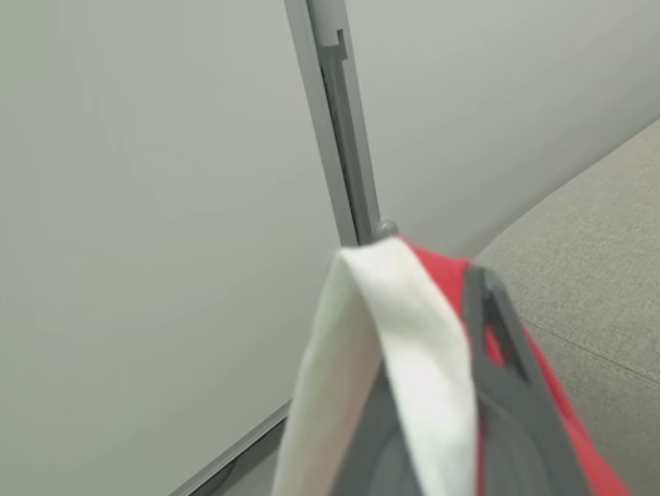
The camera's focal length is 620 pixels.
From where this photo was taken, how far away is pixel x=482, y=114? The depth is 88.6 centimeters.
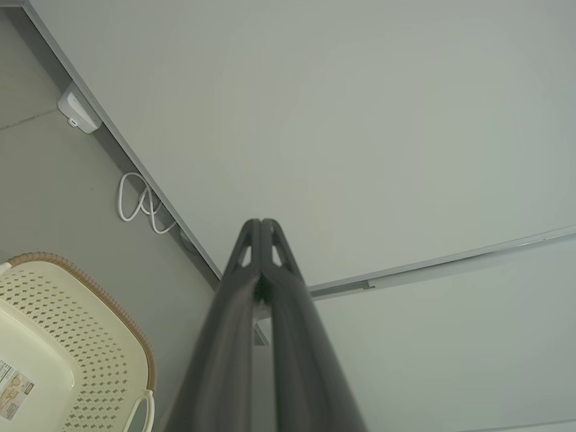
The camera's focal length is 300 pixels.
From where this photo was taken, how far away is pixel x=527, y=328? The depth is 96.5 centimeters.
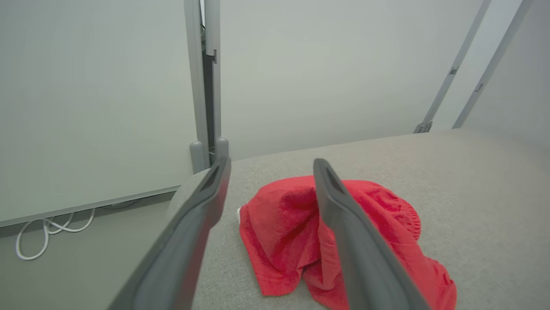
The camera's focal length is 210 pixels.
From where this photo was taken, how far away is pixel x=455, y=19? The depth is 73.7 centimeters.
